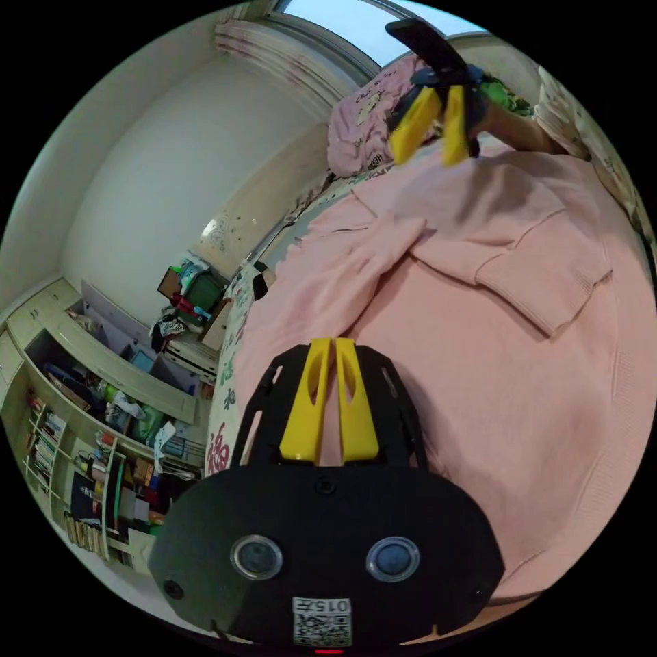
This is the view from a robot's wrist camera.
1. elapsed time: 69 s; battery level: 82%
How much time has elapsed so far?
69 seconds have elapsed.
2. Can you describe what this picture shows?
A fisheye view of a bedroom shows a black gripper with yellow fingers over a pink garment spread on a bed, with a second similar gripper beyond it and cluttered shelves to the left.
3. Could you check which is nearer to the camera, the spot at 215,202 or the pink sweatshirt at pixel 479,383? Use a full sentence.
Of the spot at 215,202 and the pink sweatshirt at pixel 479,383, the lower depth value goes to the pink sweatshirt at pixel 479,383.
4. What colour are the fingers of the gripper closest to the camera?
They are yellow.
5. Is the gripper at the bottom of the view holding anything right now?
No, its yellow fingers are closed just above the garment with nothing clearly held between them.
